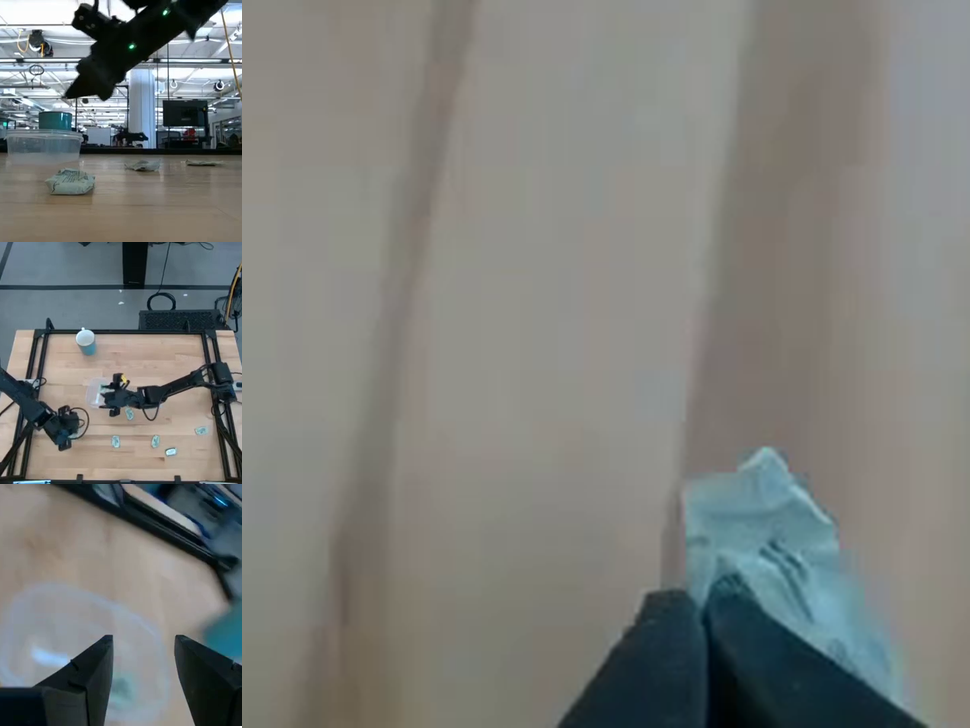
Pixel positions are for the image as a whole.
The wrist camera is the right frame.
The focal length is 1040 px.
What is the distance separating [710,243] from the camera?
0.175 meters

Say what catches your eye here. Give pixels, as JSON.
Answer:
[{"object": "crumpled sachet", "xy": [792, 563]}]

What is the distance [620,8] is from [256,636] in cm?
11.8

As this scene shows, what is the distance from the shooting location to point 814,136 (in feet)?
0.599

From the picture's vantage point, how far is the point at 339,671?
0.149 metres

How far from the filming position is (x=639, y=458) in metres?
0.165

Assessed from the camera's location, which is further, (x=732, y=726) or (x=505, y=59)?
(x=505, y=59)

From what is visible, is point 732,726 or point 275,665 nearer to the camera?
point 732,726

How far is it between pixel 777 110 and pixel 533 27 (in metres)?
0.044

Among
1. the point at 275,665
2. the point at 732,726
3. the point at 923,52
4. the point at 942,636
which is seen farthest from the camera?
the point at 923,52

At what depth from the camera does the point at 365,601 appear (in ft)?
0.498

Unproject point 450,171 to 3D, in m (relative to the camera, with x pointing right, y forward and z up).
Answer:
(-0.025, 0.168, 0.031)

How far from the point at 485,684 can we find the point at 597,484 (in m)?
0.035

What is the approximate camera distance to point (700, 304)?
6.77 inches

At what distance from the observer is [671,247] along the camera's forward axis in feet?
0.568

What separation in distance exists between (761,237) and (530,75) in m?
0.047

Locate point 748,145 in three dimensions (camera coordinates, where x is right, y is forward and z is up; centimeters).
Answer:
(2.4, 18.0, 3.7)

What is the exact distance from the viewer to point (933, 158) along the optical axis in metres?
0.186
